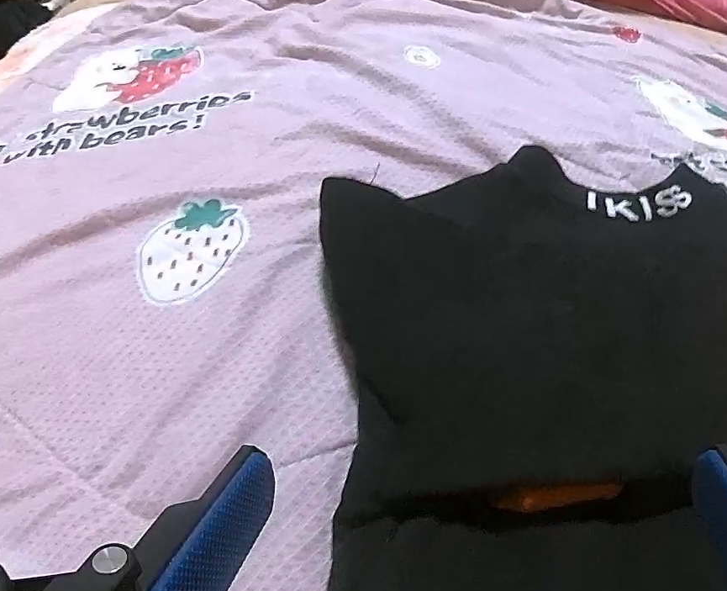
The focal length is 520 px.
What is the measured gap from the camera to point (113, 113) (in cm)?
37.9

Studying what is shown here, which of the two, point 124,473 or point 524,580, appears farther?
point 124,473

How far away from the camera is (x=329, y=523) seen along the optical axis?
0.174m

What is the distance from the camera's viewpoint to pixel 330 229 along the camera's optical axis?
23.9 cm

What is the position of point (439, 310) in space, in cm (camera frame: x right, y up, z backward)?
(3.2, -0.6, -21.5)

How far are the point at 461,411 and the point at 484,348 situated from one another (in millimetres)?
30

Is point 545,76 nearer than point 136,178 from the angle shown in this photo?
No

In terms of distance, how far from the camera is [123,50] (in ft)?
1.558

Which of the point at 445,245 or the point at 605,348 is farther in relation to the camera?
the point at 445,245

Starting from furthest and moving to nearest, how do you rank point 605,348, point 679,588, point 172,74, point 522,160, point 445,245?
point 172,74 > point 522,160 > point 445,245 > point 605,348 > point 679,588

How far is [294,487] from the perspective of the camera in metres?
0.184

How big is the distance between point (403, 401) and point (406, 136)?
0.687ft

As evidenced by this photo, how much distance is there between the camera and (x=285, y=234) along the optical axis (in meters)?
0.276

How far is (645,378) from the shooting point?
0.633 ft

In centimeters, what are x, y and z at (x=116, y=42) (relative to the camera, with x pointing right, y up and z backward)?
(-29.6, 28.0, -49.2)

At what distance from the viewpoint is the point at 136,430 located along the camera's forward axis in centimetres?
19.8

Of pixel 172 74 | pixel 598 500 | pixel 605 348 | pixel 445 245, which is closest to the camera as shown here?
pixel 598 500

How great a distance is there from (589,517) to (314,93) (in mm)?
339

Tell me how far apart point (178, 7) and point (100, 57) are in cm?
11.3

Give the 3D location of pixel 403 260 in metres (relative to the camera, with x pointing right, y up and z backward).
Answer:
(0.017, 0.016, -0.229)

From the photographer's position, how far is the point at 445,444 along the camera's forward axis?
174mm

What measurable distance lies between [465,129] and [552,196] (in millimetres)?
89

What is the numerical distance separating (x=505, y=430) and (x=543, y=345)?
0.158 ft
